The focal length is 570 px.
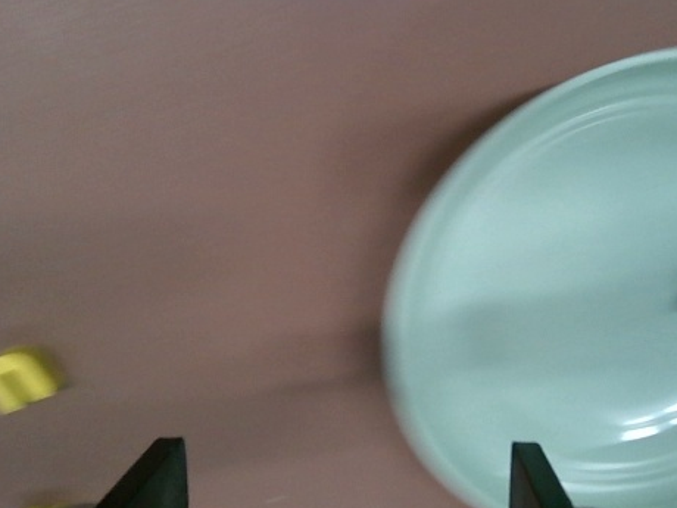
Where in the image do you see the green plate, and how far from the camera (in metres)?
(579,380), 0.231 metres

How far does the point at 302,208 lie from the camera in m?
0.217

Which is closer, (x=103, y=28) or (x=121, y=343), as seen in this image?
(x=103, y=28)

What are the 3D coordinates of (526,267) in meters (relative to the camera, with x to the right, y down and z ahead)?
(0.073, 0.005, 0.216)

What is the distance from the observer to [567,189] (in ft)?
0.670

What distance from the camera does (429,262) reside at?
206 millimetres

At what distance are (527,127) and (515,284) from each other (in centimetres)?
6.3

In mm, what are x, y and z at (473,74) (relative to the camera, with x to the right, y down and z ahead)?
(47, -63, 196)

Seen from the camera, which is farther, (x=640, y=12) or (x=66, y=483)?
(x=66, y=483)

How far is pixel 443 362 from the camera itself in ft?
0.739

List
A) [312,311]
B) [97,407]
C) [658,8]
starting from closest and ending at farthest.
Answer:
[658,8], [312,311], [97,407]

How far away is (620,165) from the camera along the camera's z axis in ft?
0.655

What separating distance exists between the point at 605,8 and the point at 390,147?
0.088 m

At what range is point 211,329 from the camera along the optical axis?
0.237 m

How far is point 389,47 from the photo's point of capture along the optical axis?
19.5 cm

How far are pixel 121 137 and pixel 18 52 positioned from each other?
0.141 ft

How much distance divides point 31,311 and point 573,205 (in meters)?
0.217

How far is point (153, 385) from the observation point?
24.7cm
